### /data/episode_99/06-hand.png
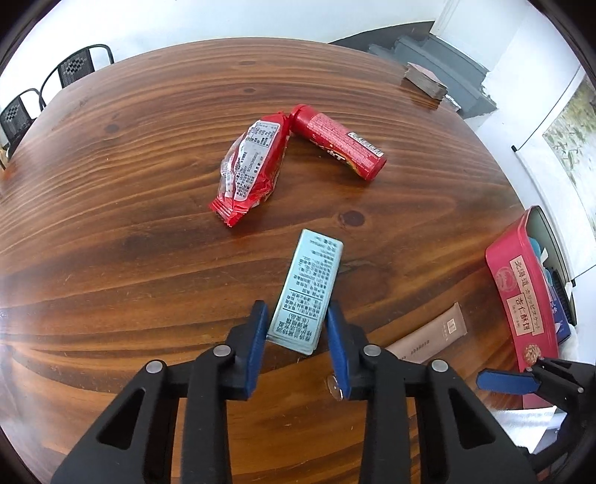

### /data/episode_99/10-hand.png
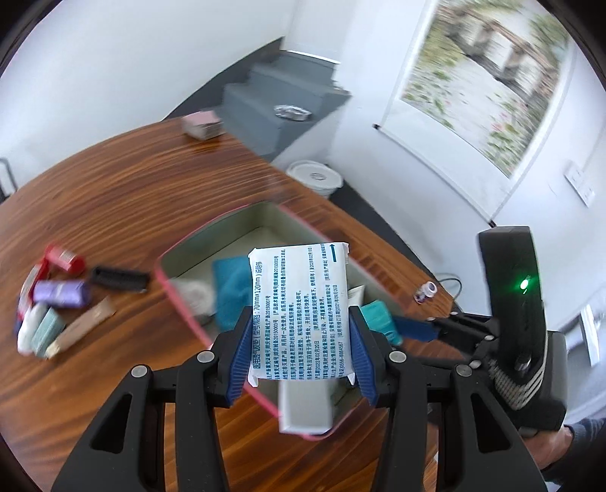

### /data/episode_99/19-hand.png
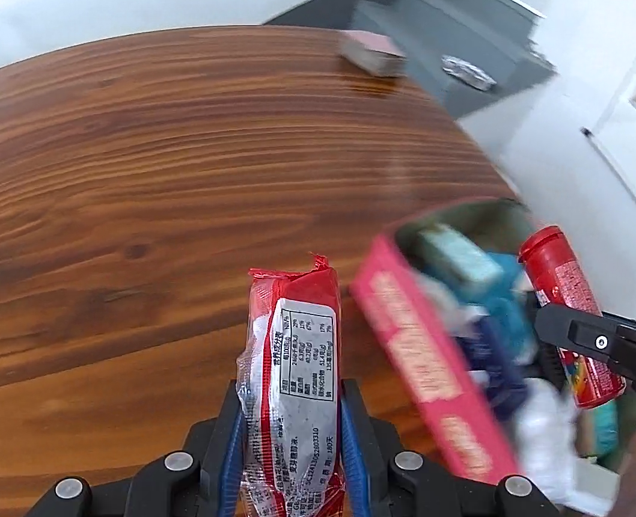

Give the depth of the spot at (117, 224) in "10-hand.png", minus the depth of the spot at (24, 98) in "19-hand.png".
-5.5 centimetres
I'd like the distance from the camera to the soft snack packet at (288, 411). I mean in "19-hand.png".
9.6 centimetres
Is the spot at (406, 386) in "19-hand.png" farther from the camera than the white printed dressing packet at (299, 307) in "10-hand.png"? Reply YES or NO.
YES
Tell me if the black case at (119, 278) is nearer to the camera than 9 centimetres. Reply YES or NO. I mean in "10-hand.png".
NO
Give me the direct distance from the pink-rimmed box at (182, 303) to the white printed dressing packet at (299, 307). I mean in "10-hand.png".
13.9 centimetres
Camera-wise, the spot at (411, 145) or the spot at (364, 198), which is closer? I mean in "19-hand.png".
the spot at (364, 198)
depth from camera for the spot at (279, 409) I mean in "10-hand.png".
15.7 centimetres
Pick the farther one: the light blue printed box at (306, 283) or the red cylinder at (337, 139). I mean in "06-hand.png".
the red cylinder
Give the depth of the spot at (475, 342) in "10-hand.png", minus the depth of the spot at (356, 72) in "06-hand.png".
-18.9 centimetres
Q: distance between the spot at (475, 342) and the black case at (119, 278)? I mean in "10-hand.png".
37.7 centimetres
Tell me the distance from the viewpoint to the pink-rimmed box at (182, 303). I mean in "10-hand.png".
19.4 centimetres
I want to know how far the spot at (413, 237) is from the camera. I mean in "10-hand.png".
115.6 centimetres
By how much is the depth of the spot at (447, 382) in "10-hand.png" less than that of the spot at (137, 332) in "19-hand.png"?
15.1 centimetres
